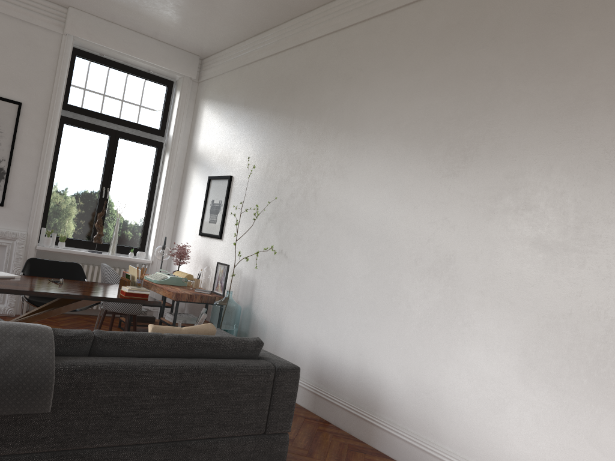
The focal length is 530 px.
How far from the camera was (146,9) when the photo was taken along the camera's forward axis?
6.47m

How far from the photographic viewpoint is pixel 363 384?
435cm

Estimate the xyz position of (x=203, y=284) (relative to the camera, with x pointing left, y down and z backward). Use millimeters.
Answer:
(1224, 498, -6289)

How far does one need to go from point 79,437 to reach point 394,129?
3.25 m

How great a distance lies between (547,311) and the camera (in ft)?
10.5

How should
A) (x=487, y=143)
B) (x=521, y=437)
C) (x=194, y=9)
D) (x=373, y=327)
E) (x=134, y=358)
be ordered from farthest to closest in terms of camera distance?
(x=194, y=9)
(x=373, y=327)
(x=487, y=143)
(x=521, y=437)
(x=134, y=358)

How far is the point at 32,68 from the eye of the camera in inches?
264

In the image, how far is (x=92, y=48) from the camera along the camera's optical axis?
23.7 feet

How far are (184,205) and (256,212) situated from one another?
96.3 inches

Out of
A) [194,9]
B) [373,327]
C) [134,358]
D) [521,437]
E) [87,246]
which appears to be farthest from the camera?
[87,246]

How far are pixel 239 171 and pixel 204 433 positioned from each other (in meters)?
3.96

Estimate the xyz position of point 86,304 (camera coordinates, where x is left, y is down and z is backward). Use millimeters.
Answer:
(1943, 551, -4688)

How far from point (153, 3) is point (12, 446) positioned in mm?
5327

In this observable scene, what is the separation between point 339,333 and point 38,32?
5440 mm

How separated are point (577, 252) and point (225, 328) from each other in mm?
3599

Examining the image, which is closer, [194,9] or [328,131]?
[328,131]

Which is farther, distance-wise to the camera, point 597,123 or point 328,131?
point 328,131

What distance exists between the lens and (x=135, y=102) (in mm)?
7784

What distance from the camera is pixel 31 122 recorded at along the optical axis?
22.2 ft

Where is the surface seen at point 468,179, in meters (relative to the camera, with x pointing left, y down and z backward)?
(-1.16, -0.45, -3.82)

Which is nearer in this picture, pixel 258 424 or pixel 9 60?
pixel 258 424

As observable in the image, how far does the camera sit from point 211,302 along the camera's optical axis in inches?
234

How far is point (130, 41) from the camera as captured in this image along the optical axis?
23.8 ft
